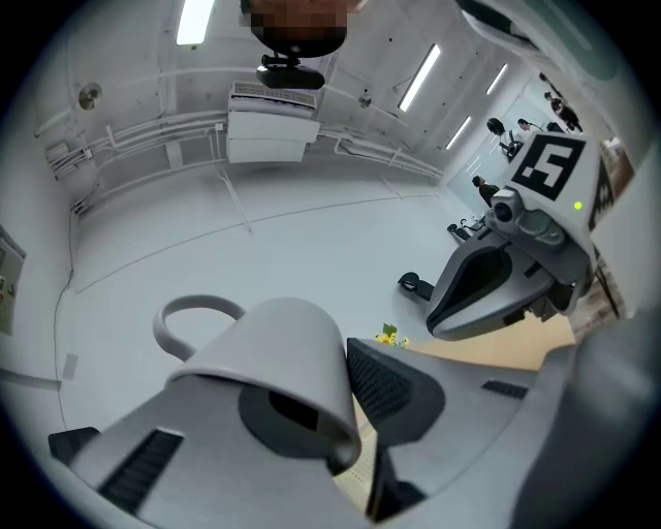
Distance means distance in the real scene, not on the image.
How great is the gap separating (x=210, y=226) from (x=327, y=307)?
1073 mm

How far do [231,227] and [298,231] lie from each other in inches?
21.08

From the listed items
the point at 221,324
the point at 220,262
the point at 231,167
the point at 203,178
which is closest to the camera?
the point at 221,324

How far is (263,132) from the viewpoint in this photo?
1.12 m

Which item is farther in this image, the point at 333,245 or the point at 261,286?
the point at 333,245

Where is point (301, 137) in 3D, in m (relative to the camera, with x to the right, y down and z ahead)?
(-0.331, -1.348, 1.369)

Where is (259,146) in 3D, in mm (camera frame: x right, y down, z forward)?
(-699, -1149, 1212)

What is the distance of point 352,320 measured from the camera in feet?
3.39

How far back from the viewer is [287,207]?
4.528 feet

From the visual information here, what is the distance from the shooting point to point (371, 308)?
1.13 m

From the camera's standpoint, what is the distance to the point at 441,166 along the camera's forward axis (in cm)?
394.3

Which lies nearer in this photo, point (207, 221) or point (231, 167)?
point (207, 221)

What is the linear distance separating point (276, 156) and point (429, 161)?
185.03 inches

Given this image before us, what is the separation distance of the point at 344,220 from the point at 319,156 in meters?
1.49

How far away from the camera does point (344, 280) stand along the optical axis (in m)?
1.18

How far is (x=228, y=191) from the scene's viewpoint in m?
1.23

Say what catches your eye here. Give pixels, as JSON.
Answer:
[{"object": "cup", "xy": [274, 362]}]

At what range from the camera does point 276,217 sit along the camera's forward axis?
1.27 meters
